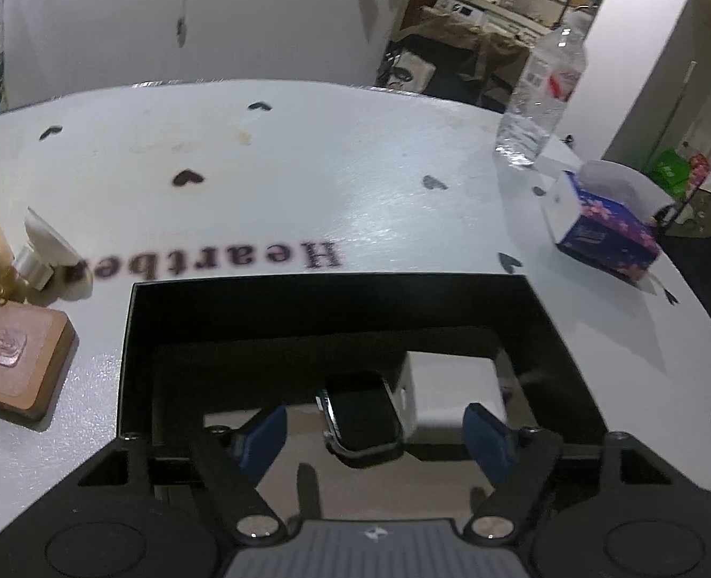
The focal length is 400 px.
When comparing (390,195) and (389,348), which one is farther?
(390,195)

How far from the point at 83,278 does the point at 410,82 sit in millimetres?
1028

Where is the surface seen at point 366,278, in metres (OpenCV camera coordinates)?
(0.005, -0.005, 0.177)

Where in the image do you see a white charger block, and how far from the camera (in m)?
(451, 393), 0.188 m

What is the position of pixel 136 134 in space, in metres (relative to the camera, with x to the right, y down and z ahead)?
(-0.226, -0.162, 0.344)

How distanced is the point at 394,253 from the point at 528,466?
231 mm

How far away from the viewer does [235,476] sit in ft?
0.246

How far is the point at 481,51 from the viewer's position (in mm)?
962

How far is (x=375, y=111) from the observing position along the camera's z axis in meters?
0.480

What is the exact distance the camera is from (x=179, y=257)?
24.8cm

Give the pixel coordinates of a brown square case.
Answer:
(14, 361)

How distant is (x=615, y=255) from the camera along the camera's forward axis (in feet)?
1.130

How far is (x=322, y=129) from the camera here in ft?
1.348

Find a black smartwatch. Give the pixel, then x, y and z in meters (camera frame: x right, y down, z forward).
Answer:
(363, 419), at (0.004, 0.063, 0.186)

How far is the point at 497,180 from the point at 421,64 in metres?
0.740

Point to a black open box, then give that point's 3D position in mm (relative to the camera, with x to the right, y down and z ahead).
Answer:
(323, 302), at (-15, 6, 183)

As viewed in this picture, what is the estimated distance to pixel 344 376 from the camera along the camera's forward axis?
200 millimetres

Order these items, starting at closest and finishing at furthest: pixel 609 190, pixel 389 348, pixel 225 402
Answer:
pixel 225 402
pixel 389 348
pixel 609 190

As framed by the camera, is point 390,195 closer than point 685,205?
Yes

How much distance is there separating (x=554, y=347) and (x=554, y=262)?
0.194 metres

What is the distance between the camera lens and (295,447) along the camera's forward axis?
0.182m
